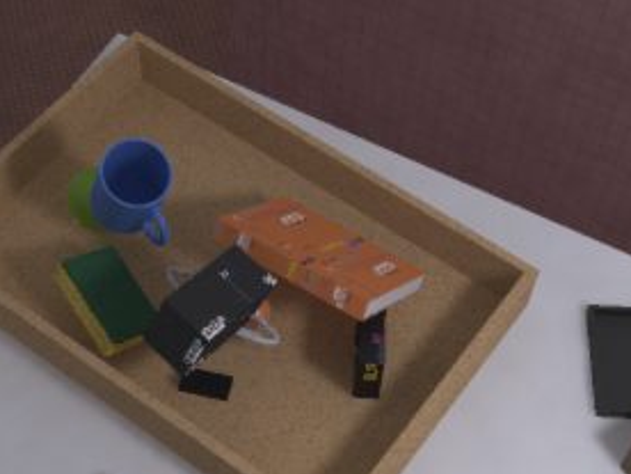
the box at column 209, row 310 z distance from camera: 4.1 feet.
the mug at column 133, row 182 camera depth: 4.8 feet.
real distance the box at column 209, row 310 to the mug at column 133, row 182: 0.8 feet.
the spot at pixel column 602, row 388 depth (from camera): 4.6 feet.
viewer distance to the spot at pixel column 296, row 225: 4.6 feet.
the spot at pixel column 232, row 200 camera depth: 5.0 feet.
